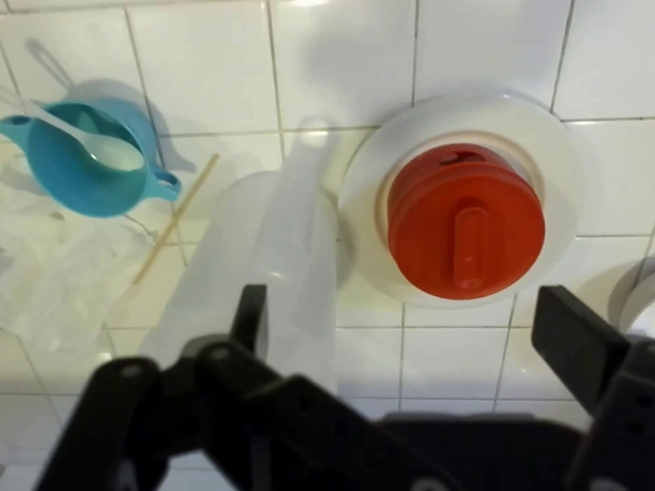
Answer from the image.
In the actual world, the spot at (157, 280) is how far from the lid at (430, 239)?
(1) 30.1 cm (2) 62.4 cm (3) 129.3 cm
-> 1
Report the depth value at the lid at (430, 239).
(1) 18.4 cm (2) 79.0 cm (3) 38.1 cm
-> 3
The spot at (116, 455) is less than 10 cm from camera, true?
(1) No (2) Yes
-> 2
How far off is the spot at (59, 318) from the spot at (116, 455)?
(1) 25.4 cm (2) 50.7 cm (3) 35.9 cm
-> 2
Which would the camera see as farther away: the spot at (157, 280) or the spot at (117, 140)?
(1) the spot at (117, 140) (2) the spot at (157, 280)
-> 2
